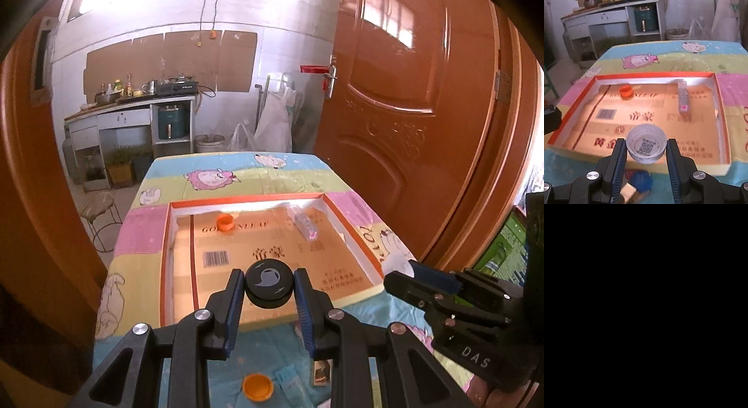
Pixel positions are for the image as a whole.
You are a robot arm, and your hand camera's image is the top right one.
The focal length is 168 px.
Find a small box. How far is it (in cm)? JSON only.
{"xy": [623, 201], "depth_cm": 18.2}
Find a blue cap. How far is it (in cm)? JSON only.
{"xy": [641, 179], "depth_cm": 20.8}
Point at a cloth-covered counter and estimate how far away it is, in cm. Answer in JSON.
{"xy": [745, 174], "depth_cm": 19.4}
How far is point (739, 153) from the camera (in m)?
0.224
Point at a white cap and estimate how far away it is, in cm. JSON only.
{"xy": [646, 142], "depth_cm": 12.1}
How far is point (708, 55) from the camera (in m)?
0.498
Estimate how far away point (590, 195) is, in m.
0.064
